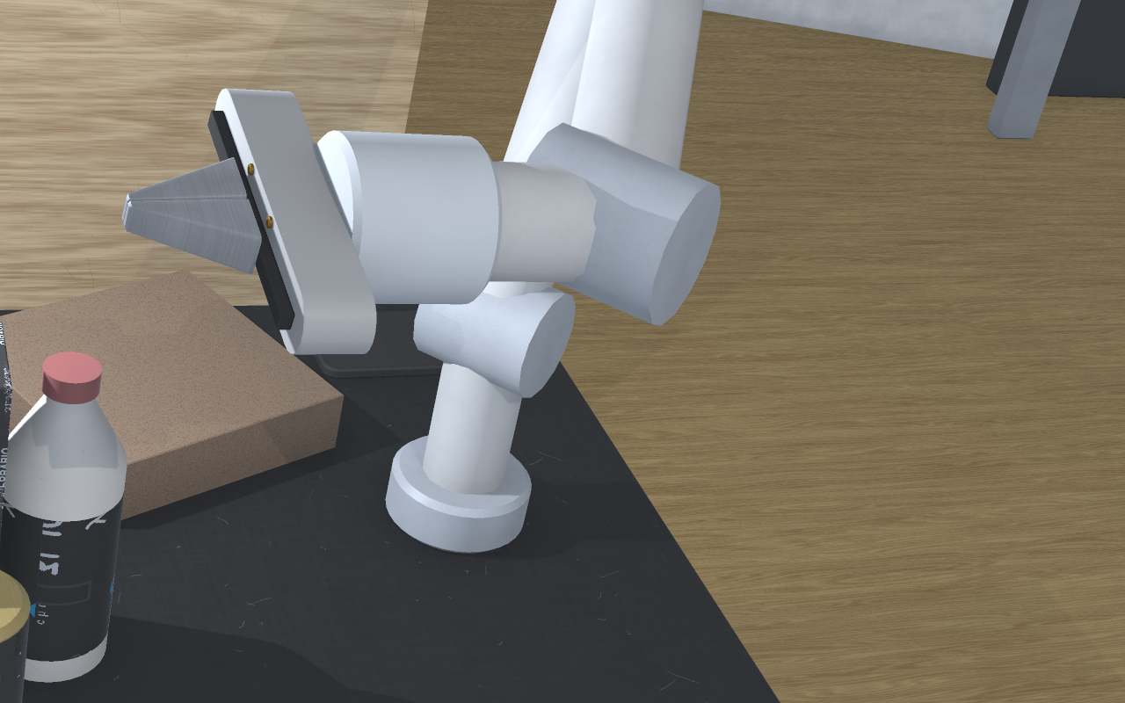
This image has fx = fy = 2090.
[request] What distance is the bottle at (64, 518) from the camera at?
[reply] 1.09 m
[request] How far from the bottle at (64, 518) is the spot at pixel (747, 376)?
[reply] 1.78 m
[request] Camera-to-box at (178, 385) range?
[reply] 1.35 m
